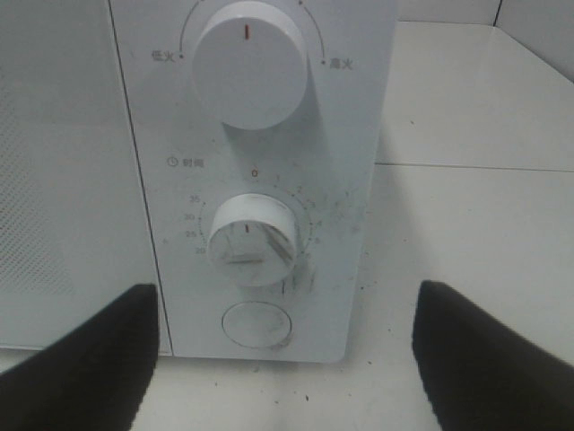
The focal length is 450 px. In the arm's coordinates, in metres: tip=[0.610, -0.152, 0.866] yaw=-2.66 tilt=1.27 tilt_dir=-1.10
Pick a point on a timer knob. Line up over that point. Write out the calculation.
Timer knob: at (252, 241)
Going straight down, the gripper lands: below the image
Offset right in the image ≈ -0.012 m
Offset up in the image ≈ 0.055 m
Image right, in the arm's axes = (cos(yaw), sin(yaw)) = (cos(-2.66), sin(-2.66)) = (-0.886, -0.463)
Image up, in the arm's axes = (-sin(yaw), cos(yaw)) = (0.463, -0.886)
Move = offset right * image right + offset up * image up = -0.012 * (-0.886, -0.463) + 0.055 * (0.463, -0.886) = (0.036, -0.043) m
Target = tip + move = (0.610, -0.152) + (0.036, -0.043) = (0.646, -0.195) m
Length of the move = sqrt(0.036^2 + (-0.043)^2) = 0.056 m
Already lined up (within 0.02 m)? 0.056 >= 0.02, so no
